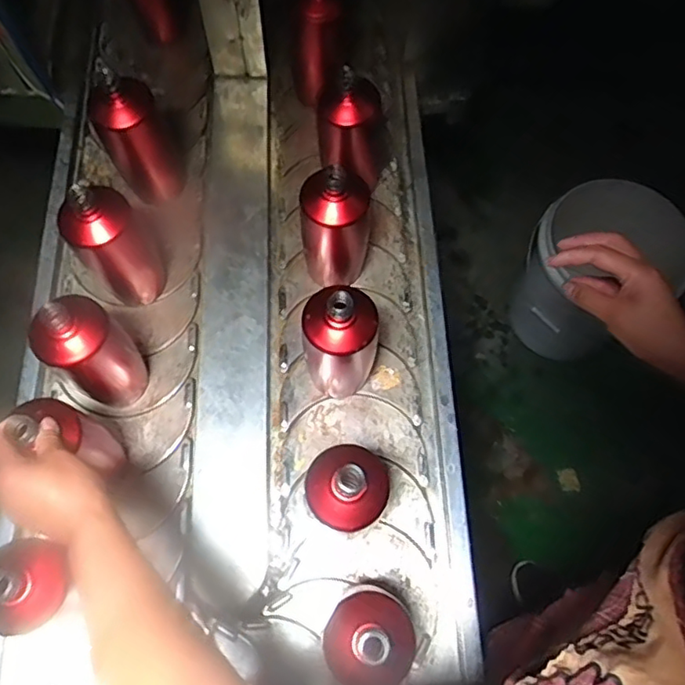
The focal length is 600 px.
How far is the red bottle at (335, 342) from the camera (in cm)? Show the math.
Endpoints: (340, 285), (340, 399)
Actual span: about 13.0 cm
Span in pixels = 399 - 285 = 114 px
Distance from the camera = focal length * actual span / span in pixels = 600 * 13.0 / 114 = 68.4 cm
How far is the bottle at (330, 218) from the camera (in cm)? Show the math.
Endpoints: (334, 165), (334, 285)
Actual span: about 14.9 cm
Span in pixels = 285 - 165 = 120 px
Distance from the camera = focal length * actual span / span in pixels = 600 * 14.9 / 120 = 74.5 cm
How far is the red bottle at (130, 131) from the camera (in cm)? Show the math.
Endpoints: (97, 58), (171, 198)
Actual span: about 20.8 cm
Span in pixels = sqrt((171 - 97)^2 + (198 - 58)^2) = 158 px
Distance from the camera = focal length * actual span / span in pixels = 600 * 20.8 / 158 = 79.0 cm
